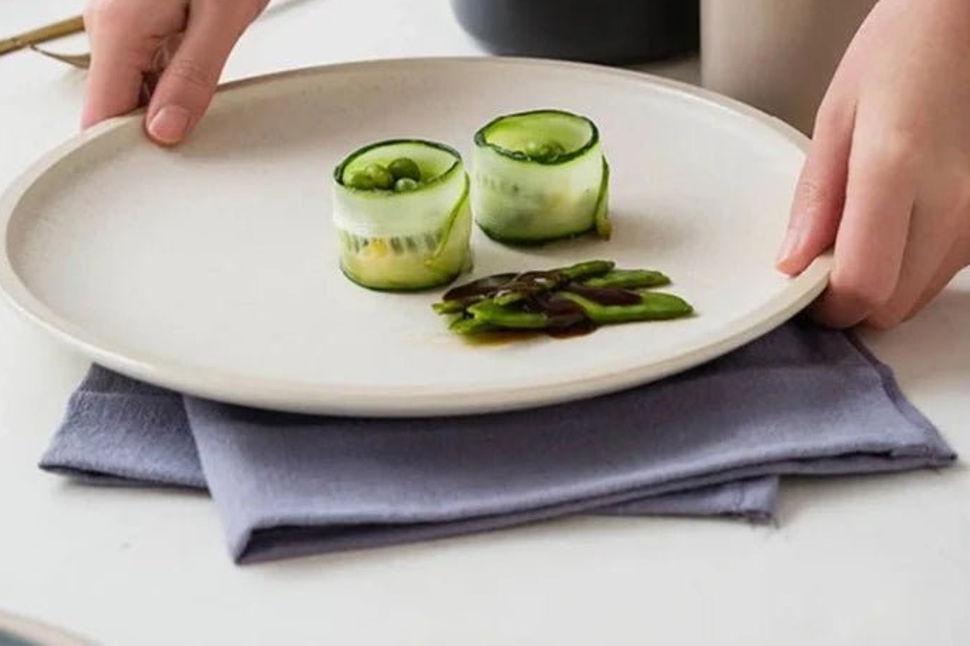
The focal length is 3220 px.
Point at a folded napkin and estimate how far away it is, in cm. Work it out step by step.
Pixel: (511, 451)
Edges: (41, 466), (930, 430)
Size in the image = √((930 − 41)² + (466 − 430)²) = 890 px
Real size ≈ 26.4 cm
Depth = focal length × real size / size in the image = 3220 × 26.4 / 890 = 95.5 cm
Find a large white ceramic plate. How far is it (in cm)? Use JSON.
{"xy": [352, 349], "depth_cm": 100.0}
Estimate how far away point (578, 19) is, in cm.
123.5
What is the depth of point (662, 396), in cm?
97.5
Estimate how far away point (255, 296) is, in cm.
103.9
